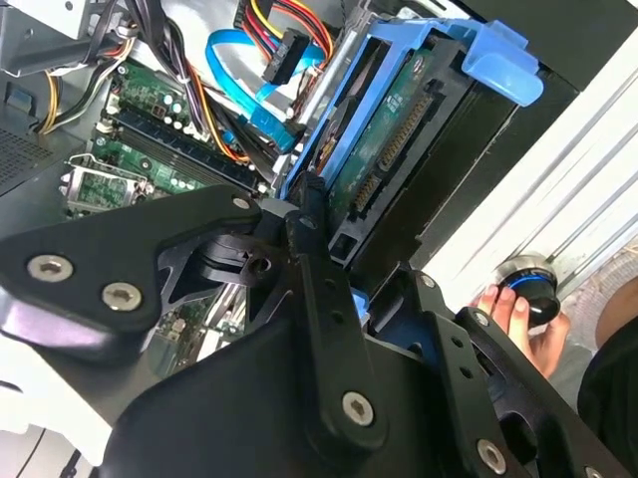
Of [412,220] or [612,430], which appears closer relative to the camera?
[412,220]

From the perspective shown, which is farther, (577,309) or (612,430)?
(577,309)

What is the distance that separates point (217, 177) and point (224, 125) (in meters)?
0.07

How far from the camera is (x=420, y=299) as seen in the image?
111 mm

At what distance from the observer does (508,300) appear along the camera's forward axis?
421 mm

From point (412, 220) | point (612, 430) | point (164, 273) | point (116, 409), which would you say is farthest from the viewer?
point (612, 430)

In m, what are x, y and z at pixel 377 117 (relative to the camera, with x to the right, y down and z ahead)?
(0.020, -0.040, 0.130)

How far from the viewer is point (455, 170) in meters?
0.11

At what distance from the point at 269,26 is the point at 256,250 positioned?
0.13m

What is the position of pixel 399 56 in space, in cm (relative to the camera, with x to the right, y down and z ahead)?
(2.6, -5.8, 12.6)

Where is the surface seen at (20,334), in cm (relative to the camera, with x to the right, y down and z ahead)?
(-4.6, 1.5, 6.0)

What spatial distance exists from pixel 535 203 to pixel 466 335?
36.8 cm

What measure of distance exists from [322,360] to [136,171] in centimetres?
36.7

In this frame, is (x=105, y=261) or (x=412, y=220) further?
(x=412, y=220)

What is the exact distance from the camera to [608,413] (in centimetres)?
54.8

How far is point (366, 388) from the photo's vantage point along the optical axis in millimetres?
67

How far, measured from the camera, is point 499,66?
0.10 metres

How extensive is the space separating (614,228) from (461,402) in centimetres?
45.4

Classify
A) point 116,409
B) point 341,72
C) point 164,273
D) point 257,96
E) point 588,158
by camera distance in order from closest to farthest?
point 116,409 → point 164,273 → point 341,72 → point 257,96 → point 588,158

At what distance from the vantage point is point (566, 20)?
0.552ft

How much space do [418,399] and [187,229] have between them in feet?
0.20

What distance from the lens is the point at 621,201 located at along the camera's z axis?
403 millimetres

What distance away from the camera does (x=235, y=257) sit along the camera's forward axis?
11.0cm
